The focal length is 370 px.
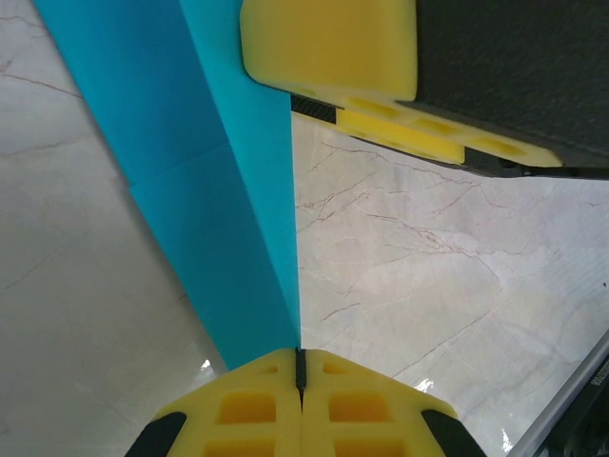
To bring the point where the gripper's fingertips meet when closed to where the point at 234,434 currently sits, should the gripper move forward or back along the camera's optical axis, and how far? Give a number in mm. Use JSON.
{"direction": "back", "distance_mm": 36}

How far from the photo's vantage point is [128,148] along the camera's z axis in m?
0.09

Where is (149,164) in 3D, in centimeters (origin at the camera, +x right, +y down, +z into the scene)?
(-3.4, -1.5, 8.6)

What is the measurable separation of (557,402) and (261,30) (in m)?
0.31

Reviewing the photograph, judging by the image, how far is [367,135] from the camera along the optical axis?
11.6cm

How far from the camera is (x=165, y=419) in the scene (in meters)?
0.06

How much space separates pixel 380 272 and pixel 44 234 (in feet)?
0.37

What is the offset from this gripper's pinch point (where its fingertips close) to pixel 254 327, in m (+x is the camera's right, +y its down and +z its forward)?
(-0.013, -0.009, 0.006)

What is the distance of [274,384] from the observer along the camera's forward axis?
7.2 cm

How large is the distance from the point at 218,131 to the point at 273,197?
20mm

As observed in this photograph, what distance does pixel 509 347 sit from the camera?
0.22 m

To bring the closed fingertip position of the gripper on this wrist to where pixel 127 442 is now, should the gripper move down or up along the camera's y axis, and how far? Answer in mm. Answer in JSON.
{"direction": "down", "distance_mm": 19}

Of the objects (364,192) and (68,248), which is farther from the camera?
(364,192)

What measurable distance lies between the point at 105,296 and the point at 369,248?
0.09 metres

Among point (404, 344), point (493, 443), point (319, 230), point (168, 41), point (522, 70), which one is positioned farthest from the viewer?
point (493, 443)

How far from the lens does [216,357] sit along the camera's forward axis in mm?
108

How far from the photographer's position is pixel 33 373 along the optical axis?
82mm

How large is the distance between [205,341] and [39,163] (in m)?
0.06

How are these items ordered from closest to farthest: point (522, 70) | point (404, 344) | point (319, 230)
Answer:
point (522, 70) → point (319, 230) → point (404, 344)

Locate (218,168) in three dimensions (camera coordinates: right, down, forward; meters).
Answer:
(-0.018, -0.013, 0.083)

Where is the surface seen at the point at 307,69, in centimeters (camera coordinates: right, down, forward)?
(0.1, -2.7, 6.3)

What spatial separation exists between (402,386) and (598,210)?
1.072 ft

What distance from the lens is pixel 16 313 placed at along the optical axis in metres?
0.08

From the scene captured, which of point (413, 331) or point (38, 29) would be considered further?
point (413, 331)

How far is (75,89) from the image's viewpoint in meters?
0.09

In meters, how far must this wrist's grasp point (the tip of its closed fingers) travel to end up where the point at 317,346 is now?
0.04

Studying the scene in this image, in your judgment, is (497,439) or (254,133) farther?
(497,439)
